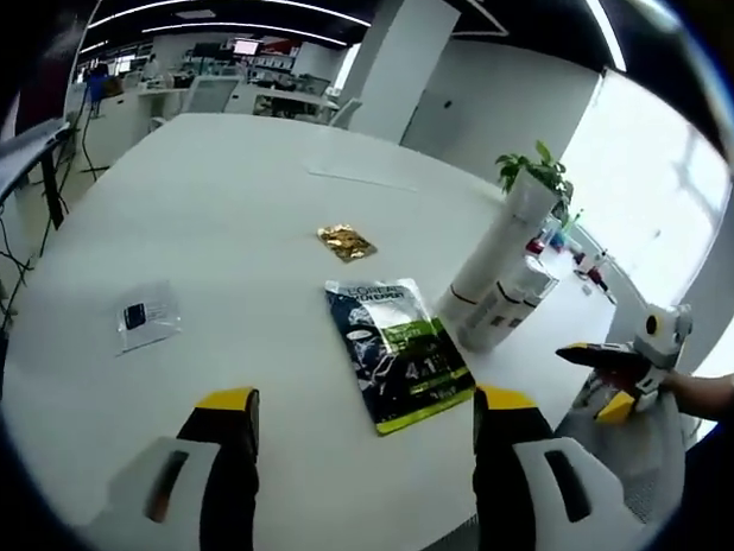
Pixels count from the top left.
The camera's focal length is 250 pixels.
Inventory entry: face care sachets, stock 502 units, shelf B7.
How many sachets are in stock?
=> There are 502 units in stock.
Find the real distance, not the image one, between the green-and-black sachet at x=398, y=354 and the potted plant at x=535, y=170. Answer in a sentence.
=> It's about 96.7 centimetres.
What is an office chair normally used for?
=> Sitting at a desk.
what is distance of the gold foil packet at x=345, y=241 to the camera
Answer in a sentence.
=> Its depth is about 33.1 centimetres.
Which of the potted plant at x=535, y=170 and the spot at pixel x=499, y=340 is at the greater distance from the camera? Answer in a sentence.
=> That's the potted plant at x=535, y=170.
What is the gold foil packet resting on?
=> The white table.
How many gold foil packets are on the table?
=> There is one gold foil packet.
